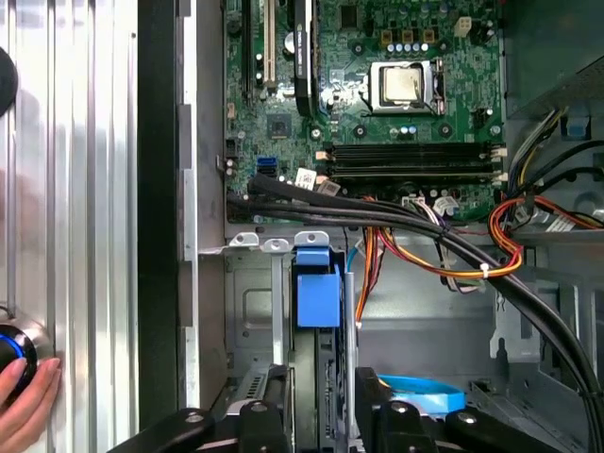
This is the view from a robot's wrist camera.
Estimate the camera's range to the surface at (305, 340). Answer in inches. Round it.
About 7 in

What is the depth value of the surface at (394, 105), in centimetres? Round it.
About 32 cm

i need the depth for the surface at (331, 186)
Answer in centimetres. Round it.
About 27 cm

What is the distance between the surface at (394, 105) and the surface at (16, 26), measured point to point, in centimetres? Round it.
About 37 cm

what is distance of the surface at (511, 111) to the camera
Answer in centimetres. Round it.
About 33 cm

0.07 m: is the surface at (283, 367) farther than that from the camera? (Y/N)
Y

